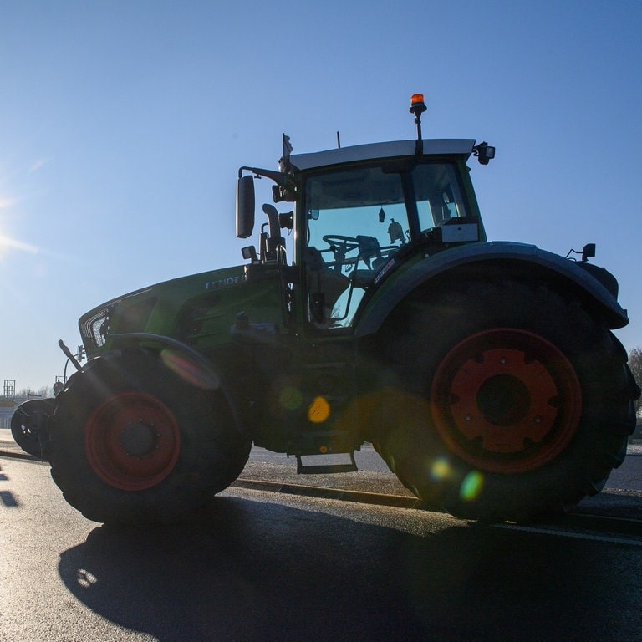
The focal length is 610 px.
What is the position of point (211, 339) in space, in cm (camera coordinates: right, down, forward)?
(-94, 16, 515)

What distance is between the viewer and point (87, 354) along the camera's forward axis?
249 inches

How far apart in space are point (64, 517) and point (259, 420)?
213cm

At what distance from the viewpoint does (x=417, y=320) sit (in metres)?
3.84

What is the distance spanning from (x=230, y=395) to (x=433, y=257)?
5.81 ft

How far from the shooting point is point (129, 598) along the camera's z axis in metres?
3.09

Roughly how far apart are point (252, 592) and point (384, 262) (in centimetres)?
250

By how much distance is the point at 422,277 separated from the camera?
3814 millimetres

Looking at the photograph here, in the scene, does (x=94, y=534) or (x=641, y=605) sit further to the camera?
(x=94, y=534)

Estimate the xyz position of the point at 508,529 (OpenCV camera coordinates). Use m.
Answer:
(1.34, 1.49, 4.32)

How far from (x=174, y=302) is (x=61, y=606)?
2.85 meters

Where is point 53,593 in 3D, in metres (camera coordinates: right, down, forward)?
(-1.42, 1.45, 3.21)

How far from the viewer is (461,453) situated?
3.68 m

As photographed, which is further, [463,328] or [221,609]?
[463,328]

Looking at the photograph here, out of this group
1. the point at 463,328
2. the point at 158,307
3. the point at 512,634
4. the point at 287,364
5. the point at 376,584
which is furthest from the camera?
the point at 158,307

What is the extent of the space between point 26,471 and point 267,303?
653 centimetres

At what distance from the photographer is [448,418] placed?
374cm

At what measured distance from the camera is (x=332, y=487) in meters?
6.38

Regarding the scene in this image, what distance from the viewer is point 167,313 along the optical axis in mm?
5371

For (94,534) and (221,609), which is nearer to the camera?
(221,609)

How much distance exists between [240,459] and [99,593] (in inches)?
95.9

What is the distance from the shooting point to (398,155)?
4543mm

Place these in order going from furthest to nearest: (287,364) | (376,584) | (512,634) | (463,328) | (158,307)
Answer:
1. (158,307)
2. (287,364)
3. (463,328)
4. (376,584)
5. (512,634)
